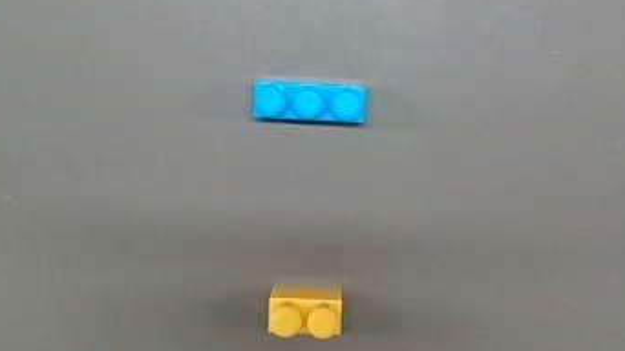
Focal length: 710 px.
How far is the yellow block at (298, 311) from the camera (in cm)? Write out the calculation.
True size ≈ 6.0 cm
Edge pixels: (269, 311), (340, 313)
Size in the image = √((340 - 269)² + (313 - 311)²) = 71 px
Distance from the camera = focal length · true size / size in the image = 710 · 6.0 / 71 = 60.0 cm
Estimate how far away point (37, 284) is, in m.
0.64
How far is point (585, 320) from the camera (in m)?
0.66
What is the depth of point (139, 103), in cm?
63.2
